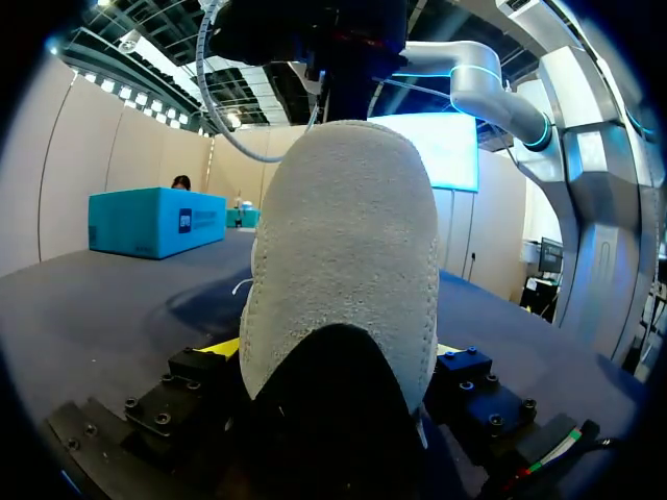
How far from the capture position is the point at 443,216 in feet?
6.584

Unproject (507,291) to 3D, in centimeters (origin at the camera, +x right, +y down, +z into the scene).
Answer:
(224.1, 46.0, 213.5)

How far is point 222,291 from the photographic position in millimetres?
250

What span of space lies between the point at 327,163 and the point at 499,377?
186 millimetres

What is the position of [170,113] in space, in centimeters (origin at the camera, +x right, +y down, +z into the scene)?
(-407.1, -359.3, 354.8)

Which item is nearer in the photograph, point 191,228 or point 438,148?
point 191,228

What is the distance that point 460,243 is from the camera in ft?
6.986

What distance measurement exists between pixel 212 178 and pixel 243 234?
211.7 cm

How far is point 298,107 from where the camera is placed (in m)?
4.848

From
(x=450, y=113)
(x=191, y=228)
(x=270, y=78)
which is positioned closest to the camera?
(x=191, y=228)

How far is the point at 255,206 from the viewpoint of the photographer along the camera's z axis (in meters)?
2.360

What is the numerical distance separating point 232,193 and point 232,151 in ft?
1.765

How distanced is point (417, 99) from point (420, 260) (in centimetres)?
514.3

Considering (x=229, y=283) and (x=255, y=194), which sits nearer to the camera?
(x=229, y=283)

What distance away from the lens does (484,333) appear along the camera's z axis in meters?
0.188

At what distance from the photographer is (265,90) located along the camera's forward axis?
378.1cm

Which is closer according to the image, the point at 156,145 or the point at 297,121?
the point at 156,145

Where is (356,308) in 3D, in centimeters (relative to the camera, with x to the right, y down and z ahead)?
(0.6, 1.3, 5.4)

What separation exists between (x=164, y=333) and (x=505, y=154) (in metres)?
4.367

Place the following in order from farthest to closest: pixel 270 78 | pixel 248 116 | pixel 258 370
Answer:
pixel 248 116
pixel 270 78
pixel 258 370

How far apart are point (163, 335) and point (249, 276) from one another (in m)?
0.196

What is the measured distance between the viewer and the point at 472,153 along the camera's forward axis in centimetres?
124.3

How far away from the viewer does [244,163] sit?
7.537 ft
